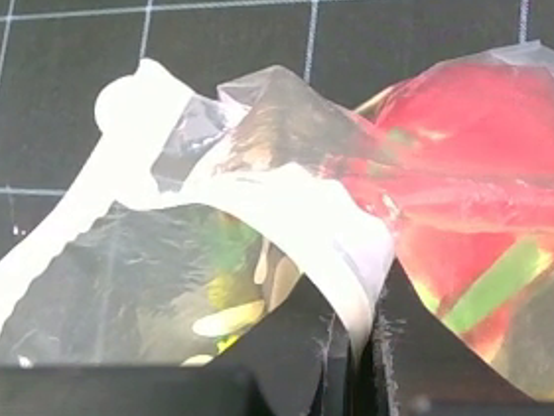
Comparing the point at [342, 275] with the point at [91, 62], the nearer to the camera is the point at [342, 275].
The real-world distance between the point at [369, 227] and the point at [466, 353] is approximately 42 millimeters.
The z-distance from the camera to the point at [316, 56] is 392 millimeters.
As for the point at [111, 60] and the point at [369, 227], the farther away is the point at [111, 60].
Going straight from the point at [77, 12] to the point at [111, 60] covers 43 millimeters.
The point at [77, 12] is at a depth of 468 millimeters.
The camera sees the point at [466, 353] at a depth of 90 millimeters.
